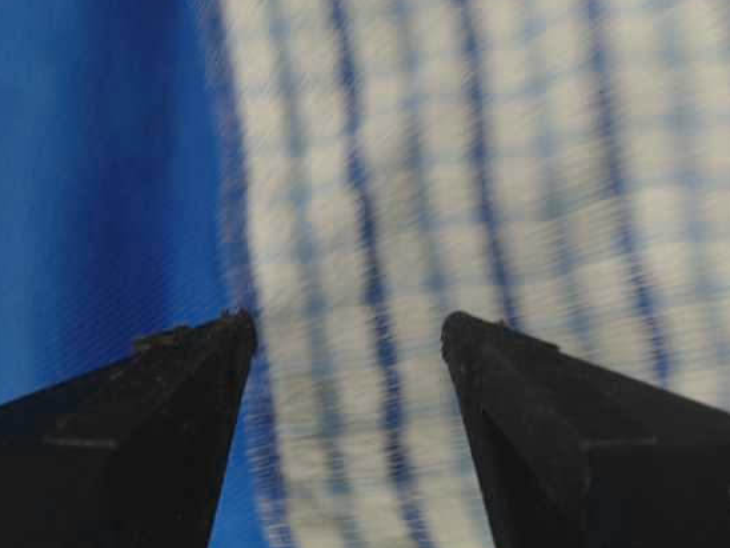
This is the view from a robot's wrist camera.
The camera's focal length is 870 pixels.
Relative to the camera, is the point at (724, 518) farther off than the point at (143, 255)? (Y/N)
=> N
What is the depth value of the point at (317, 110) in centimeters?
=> 17
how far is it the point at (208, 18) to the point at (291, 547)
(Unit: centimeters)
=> 11
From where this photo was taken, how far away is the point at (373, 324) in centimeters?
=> 18
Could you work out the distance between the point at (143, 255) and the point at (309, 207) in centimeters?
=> 4
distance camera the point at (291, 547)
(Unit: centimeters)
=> 18
